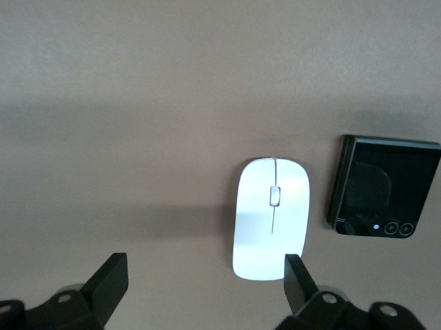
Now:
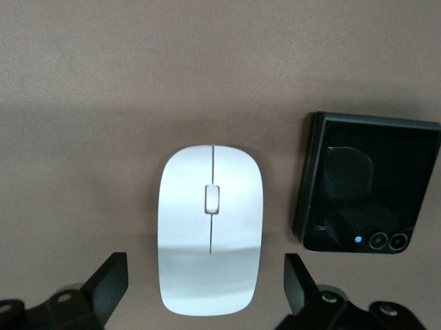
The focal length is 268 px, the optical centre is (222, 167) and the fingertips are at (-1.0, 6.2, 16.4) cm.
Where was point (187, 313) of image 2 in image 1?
[249, 277]
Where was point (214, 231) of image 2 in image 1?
[275, 218]
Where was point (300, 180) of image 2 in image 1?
[334, 183]
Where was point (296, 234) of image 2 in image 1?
[330, 221]
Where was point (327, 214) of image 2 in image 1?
[354, 209]
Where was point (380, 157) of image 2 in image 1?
[395, 168]
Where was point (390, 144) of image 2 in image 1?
[402, 159]
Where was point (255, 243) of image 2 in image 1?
[303, 228]
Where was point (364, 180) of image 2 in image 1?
[382, 185]
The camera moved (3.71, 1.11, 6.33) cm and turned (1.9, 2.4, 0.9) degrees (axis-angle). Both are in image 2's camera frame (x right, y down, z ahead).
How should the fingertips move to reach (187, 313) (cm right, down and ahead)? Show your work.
In image 1: (249, 277)
Lens distortion: small
With the camera's turn undone = (249, 277) rotated by (-1.9, -2.4, -0.9) degrees = (240, 287)
Parallax in x = 240 - 187 = 53 px
Pixels from centre = 240 - 222 = 18 px
Depth = (focal length · move right - pixels from centre · move ahead) / parallax = (268 · 3.71 - 18 · 6.33) / 53 = (994.28 - 113.94) / 53 = 880.34 / 53 = 16.6 cm
Right of the camera = (x - centre x) · depth / focal length = (187 - 222) · 16.6 / 268 = -2.2 cm
Down from the camera = (y - centre y) · depth / focal length = (313 - 167) · 16.6 / 268 = 9.0 cm
Offset = (right, down, depth) - fingertips = (-2.2, 9.0, 16.6) - (-1.0, 6.2, 16.4) = (-1.2, 2.8, 0.2) cm
If I closed now, would that point be between the fingertips? no
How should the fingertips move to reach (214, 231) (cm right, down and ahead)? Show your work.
In image 1: (275, 218)
Lens distortion: small
With the camera's turn undone = (275, 218) rotated by (-1.9, -2.4, -0.9) degrees = (265, 226)
Parallax in x = 265 - 214 = 51 px
Pixels from centre = 265 - 222 = 43 px
Depth = (focal length · move right - pixels from centre · move ahead) / parallax = (268 · 3.71 - 43 · 6.33) / 51 = (994.28 - 272.19) / 51 = 722.09 / 51 = 14.2 cm
Right of the camera = (x - centre x) · depth / focal length = (214 - 222) · 14.2 / 268 = -0.4 cm
Down from the camera = (y - centre y) · depth / focal length = (231 - 167) · 14.2 / 268 = 3.4 cm
Offset = (right, down, depth) - fingertips = (-0.4, 3.4, 14.2) - (-1.0, 6.2, 16.4) = (0.6, -2.8, -2.2) cm
If I closed now, would that point be between the fingertips? no
